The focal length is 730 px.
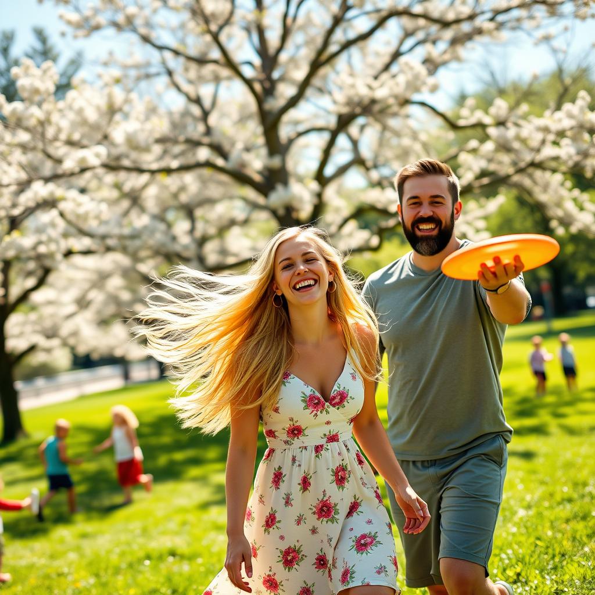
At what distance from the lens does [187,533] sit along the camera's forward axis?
27.5 feet

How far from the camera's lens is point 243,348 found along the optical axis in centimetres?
354

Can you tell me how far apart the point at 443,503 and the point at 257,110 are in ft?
45.2

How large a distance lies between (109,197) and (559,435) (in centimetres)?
1185

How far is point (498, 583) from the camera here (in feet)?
11.8

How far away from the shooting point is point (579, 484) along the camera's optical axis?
720 centimetres

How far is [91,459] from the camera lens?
16.5 metres

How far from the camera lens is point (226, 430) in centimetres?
1838

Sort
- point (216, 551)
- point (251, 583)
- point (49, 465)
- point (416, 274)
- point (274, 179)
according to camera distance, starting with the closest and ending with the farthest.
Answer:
point (251, 583) → point (416, 274) → point (216, 551) → point (49, 465) → point (274, 179)

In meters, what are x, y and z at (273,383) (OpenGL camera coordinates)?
(-0.11, -0.39, -3.31)

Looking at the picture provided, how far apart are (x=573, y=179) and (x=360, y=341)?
33.9 metres

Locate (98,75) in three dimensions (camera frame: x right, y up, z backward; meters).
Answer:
(-3.66, 4.08, -13.37)

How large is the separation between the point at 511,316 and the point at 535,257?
32 centimetres

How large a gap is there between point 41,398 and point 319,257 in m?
40.8

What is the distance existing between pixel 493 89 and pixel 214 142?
879cm

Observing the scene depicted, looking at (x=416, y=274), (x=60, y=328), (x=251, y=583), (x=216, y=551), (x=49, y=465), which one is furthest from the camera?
(x=60, y=328)

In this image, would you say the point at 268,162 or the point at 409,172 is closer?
the point at 409,172

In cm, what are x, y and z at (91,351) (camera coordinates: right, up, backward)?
(-1066, -281, -3759)

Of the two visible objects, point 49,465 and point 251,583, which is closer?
point 251,583

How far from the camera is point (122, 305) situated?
69.8ft

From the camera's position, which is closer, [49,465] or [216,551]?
[216,551]

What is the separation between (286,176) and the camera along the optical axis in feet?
45.3

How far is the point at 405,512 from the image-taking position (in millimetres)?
3385
